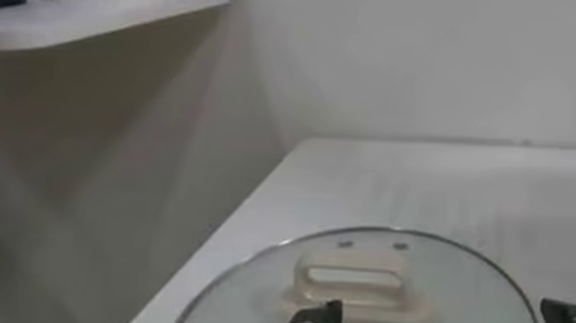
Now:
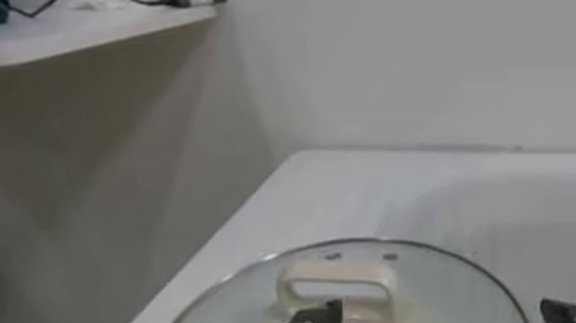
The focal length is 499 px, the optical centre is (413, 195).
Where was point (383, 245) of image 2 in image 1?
[394, 234]
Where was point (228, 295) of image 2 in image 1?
[243, 279]
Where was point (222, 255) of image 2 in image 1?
[235, 240]
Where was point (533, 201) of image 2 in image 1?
[539, 196]
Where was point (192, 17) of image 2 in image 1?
[206, 3]
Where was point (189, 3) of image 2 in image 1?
out of view
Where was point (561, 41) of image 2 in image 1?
[572, 39]
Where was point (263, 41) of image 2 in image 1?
[276, 29]
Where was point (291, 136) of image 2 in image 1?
[301, 124]
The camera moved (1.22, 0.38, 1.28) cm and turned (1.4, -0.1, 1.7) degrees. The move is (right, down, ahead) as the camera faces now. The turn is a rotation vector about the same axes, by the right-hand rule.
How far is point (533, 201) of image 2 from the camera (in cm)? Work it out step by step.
Same point in image 1: (539, 196)
Lens distortion: small
Without the rotation = (539, 196) rotated by (-1.4, 0.1, -1.7) degrees = (540, 204)
Disparity in x = 540 - 533 = 7 px, too small to triangulate
Depth by eye ≈ 57.9 cm
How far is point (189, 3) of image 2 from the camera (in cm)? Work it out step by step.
Same point in image 1: out of view, so can't triangulate
Depth by eye ≈ 65.3 cm
